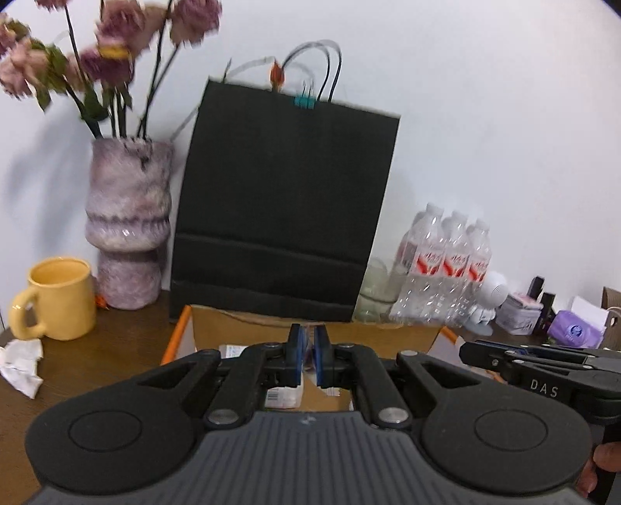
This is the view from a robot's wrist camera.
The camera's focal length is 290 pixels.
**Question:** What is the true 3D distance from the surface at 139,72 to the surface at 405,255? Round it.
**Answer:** about 56 cm

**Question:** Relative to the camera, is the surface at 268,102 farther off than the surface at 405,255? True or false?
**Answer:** false

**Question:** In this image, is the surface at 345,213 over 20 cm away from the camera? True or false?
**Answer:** true

